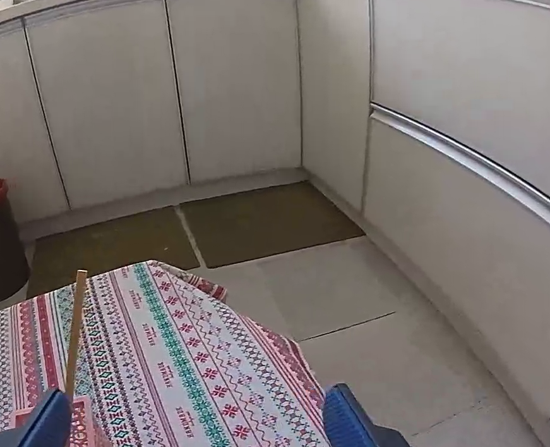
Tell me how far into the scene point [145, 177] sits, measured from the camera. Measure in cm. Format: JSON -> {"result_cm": 119.9}
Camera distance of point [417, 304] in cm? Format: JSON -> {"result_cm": 90.7}
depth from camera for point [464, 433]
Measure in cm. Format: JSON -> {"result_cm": 59.8}
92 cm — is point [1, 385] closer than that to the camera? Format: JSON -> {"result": true}
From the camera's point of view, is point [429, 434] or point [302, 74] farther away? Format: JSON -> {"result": "point [302, 74]"}
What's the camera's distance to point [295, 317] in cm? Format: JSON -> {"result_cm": 86.5}
